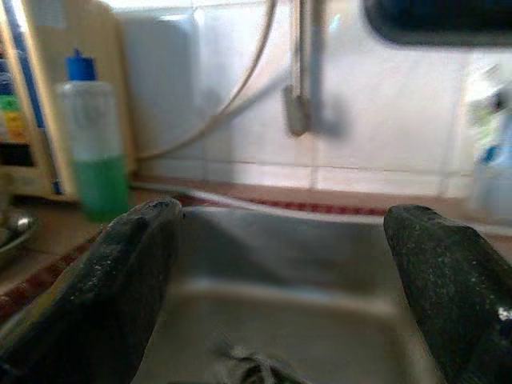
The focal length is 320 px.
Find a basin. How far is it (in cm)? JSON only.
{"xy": [305, 292], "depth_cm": 47.9}
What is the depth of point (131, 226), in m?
0.074
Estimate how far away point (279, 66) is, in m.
0.476
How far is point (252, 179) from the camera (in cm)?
54.5
